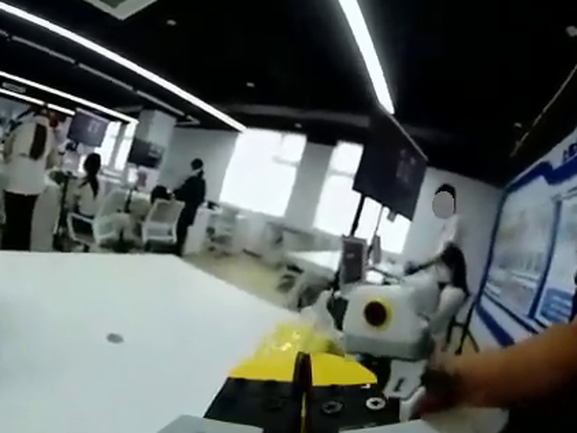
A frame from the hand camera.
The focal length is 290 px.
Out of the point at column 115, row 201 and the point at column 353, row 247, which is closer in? The point at column 353, row 247
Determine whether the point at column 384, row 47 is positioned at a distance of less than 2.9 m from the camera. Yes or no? Yes
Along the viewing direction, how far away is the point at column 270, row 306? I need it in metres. 1.10 m
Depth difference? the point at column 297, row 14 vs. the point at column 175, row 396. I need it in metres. 1.71 m
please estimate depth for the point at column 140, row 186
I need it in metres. 3.52 m
